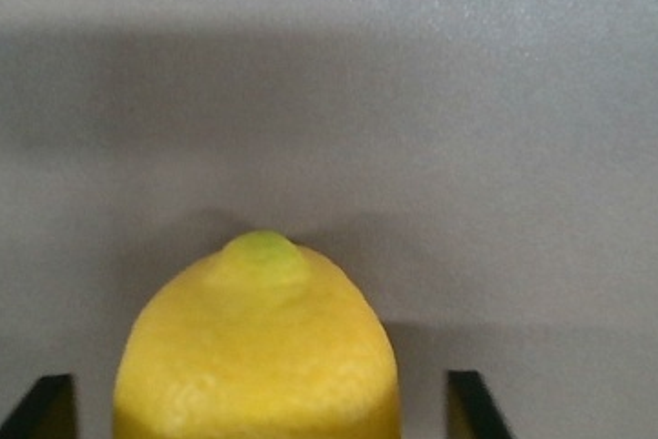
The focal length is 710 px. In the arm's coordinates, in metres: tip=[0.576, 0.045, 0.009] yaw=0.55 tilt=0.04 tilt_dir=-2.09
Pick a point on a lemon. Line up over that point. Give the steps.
Lemon: at (256, 405)
Spot straight below the gripper: (260, 392)
Offset right in the picture: about 0.003 m
Offset up in the picture: about 0.016 m
Picture right, in the arm's axes = (cos(yaw), sin(yaw)) = (cos(0.55), sin(0.55)) = (0.853, 0.523)
Picture up, in the arm's axes = (-sin(yaw), cos(yaw)) = (-0.523, 0.853)
Move = offset right * picture right + offset up * picture up = 0.003 * (0.853, 0.523) + 0.016 * (-0.523, 0.853) = (-0.006, 0.015) m
Goal = tip + move = (0.576, 0.045) + (-0.006, 0.015) = (0.570, 0.060) m
Length of the move = sqrt((-0.006)^2 + 0.015^2) = 0.016 m
Lined up to begin with (within 0.02 m)? 0.016 < 0.02, so yes
